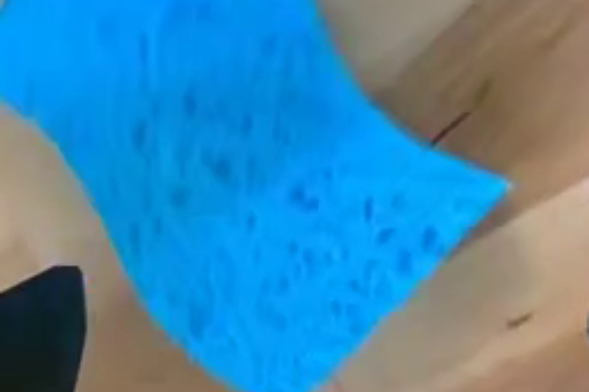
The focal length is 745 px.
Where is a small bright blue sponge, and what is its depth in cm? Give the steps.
Pixel: (223, 211)
Opposite edges: (104, 220), (319, 22)
Apparent span = sqrt((319 - 104)^2 + (220 - 22)^2) = 292 px
Actual span: about 6.1 cm
Distance = focal length * actual span / apparent span = 745 * 6.1 / 292 = 15.6 cm
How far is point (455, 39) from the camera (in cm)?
15.4
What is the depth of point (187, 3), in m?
0.15
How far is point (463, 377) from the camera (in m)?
0.16
